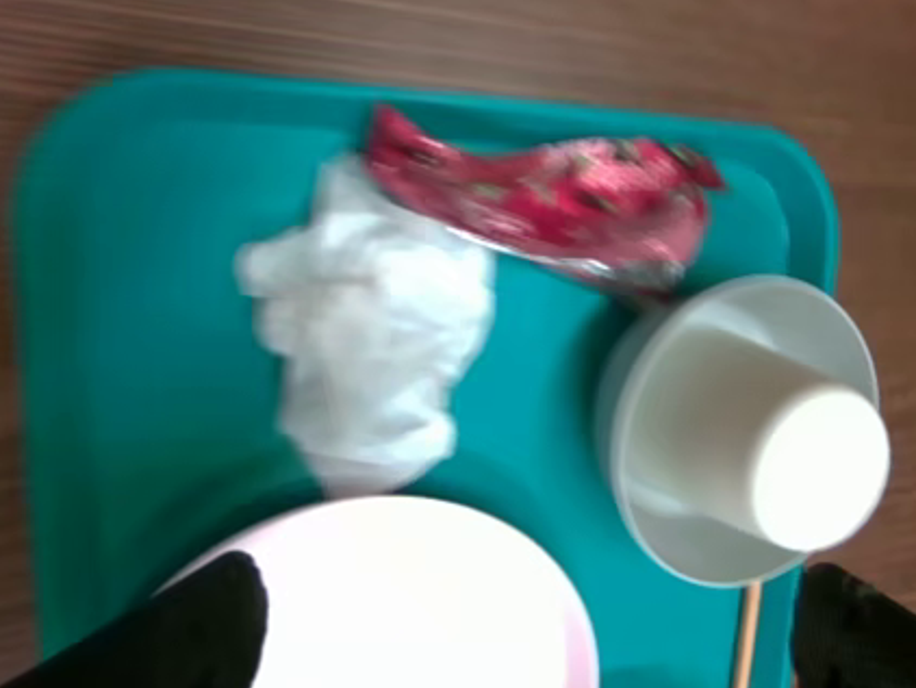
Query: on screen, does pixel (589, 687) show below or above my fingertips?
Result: Below
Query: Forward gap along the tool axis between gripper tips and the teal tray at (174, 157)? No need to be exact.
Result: 0.16 m
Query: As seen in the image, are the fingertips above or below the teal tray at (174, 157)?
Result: Below
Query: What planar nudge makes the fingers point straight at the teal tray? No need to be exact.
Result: Left by 0.12 m, then up by 0.03 m
